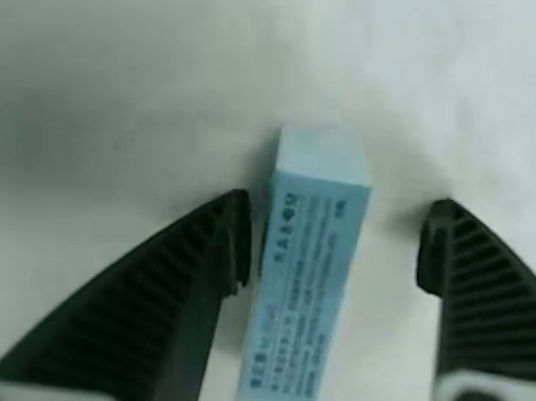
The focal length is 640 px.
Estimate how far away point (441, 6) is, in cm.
11.6
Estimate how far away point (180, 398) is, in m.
0.097
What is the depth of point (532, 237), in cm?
13.7
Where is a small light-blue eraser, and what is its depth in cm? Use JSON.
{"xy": [321, 183], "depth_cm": 10.7}
